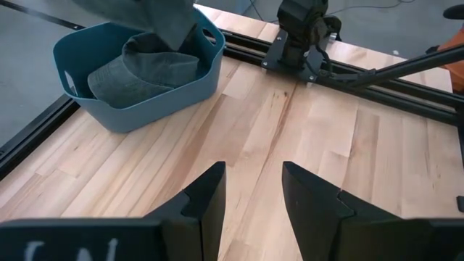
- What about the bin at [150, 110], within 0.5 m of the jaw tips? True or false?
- True
